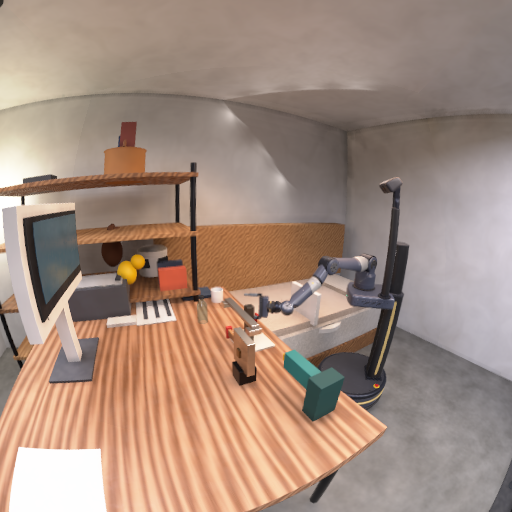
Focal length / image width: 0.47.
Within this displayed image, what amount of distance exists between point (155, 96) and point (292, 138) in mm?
1741

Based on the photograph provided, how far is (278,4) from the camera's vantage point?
816 mm

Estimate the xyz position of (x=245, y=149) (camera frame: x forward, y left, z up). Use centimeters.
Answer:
(258.3, 12.0, 122.1)

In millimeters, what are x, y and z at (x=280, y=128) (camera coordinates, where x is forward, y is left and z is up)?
(2717, -306, 1592)

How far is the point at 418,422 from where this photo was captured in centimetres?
125.4

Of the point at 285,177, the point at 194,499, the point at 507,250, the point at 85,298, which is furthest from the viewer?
the point at 285,177

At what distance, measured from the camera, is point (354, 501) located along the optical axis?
76.9 centimetres

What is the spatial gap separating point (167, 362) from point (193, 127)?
88.92 inches

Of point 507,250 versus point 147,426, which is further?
point 507,250

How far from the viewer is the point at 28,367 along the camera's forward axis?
0.737m

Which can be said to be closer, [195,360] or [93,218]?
[195,360]

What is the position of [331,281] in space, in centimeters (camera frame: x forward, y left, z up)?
(280.6, -91.1, -30.8)

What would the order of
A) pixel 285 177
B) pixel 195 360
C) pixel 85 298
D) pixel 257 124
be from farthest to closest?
1. pixel 285 177
2. pixel 257 124
3. pixel 85 298
4. pixel 195 360

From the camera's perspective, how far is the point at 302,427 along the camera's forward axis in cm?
69.3

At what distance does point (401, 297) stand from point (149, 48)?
2495 mm

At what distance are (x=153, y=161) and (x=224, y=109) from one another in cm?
99.0

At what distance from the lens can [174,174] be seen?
58.12 inches

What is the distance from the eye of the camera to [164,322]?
141.5 cm

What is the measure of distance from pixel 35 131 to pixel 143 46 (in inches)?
58.19

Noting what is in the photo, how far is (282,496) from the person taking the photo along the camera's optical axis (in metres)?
0.431

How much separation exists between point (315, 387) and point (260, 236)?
6.622 feet

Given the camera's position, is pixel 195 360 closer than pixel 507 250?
Yes

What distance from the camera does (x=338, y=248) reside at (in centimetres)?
321.0
